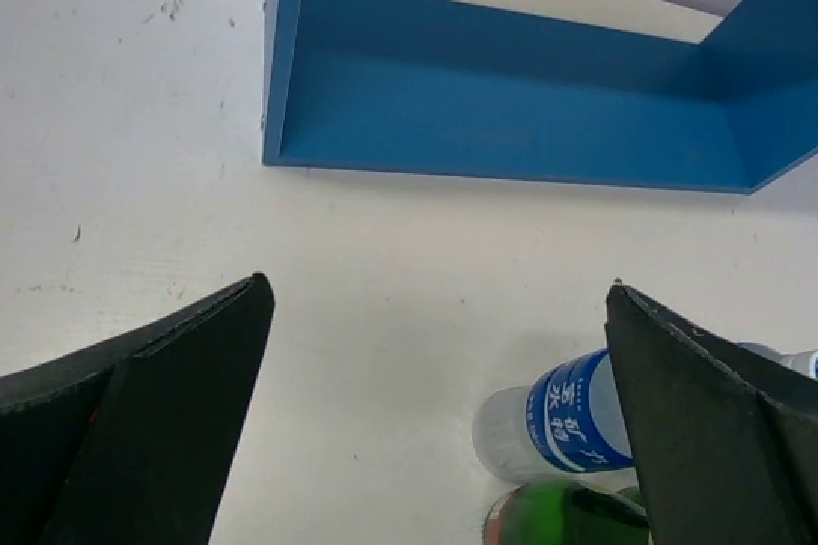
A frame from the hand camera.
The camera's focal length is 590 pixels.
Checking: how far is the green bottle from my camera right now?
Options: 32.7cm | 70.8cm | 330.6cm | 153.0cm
32.7cm
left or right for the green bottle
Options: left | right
right
